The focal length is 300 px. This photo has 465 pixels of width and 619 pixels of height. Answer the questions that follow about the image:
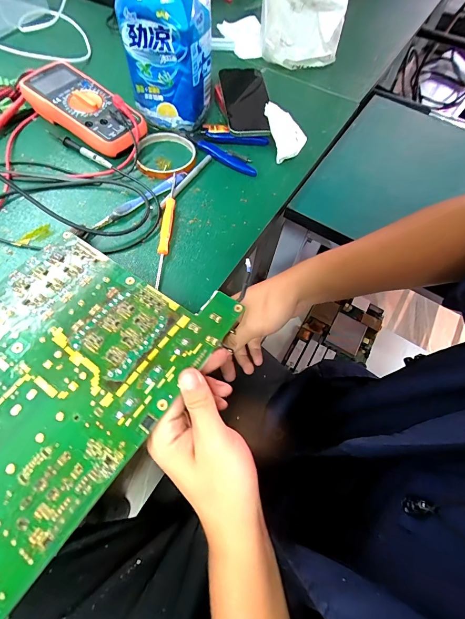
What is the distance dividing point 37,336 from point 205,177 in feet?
0.919

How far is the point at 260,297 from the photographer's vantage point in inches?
12.60

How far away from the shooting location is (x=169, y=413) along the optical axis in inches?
8.76

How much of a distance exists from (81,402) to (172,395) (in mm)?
68

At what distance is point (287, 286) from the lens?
1.033ft

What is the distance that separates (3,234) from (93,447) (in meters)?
0.281

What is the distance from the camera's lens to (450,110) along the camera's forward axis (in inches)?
82.17

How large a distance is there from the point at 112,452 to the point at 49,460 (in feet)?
0.140

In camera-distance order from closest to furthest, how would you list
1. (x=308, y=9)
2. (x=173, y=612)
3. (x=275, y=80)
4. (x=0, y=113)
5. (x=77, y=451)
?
(x=77, y=451) < (x=173, y=612) < (x=0, y=113) < (x=308, y=9) < (x=275, y=80)

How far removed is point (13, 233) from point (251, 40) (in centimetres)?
63.3

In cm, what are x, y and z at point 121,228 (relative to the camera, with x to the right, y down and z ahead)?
(-13.2, -9.6, 35.8)

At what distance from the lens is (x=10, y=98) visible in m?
0.445

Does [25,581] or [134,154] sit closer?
[25,581]

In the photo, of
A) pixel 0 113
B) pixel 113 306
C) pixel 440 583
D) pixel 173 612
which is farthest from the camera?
pixel 0 113

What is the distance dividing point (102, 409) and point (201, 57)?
41.7 cm

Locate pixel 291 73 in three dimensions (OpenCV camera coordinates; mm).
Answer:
(105, -422, 540)

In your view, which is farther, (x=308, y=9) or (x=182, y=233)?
(x=308, y=9)

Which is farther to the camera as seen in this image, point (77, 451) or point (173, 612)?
point (173, 612)

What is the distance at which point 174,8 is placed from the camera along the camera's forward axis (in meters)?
0.327

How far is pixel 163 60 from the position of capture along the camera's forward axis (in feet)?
1.199

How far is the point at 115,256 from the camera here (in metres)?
0.342

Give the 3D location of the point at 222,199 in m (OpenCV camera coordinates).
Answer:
(-0.012, -0.141, 0.387)

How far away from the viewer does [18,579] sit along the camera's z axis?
0.591ft
